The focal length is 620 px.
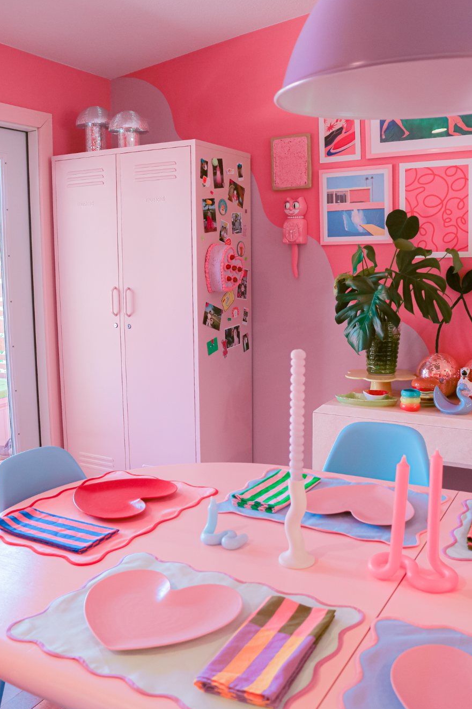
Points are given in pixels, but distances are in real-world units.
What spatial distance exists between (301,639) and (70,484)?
3.27ft

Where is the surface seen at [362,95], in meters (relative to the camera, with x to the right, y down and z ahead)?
(0.26, -0.53, 1.28)

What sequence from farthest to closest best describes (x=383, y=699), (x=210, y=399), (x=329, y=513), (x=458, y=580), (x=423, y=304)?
(x=210, y=399) → (x=423, y=304) → (x=329, y=513) → (x=458, y=580) → (x=383, y=699)

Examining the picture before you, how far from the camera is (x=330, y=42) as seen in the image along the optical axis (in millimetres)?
943

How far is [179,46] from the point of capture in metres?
3.34

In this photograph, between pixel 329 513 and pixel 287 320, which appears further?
pixel 287 320

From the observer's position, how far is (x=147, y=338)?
3157 mm

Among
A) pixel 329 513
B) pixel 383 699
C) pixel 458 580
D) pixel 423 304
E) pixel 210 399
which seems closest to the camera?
pixel 383 699

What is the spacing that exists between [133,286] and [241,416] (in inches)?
36.0

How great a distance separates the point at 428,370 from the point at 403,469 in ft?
5.69

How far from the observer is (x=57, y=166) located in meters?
3.34

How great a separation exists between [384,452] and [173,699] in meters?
1.26

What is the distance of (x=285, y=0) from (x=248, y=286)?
1376 millimetres

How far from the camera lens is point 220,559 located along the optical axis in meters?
1.32

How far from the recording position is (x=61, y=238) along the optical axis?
3.36 metres

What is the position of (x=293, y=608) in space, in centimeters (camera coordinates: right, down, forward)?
(10, 44, 109)

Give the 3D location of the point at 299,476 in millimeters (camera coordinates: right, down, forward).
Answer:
(128, 247, 1267)

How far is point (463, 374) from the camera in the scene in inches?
107

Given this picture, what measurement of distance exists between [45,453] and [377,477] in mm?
1043

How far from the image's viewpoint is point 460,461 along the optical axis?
2.51 metres

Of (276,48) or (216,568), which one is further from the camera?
(276,48)

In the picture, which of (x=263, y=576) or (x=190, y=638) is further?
(x=263, y=576)

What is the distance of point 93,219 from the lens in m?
3.25
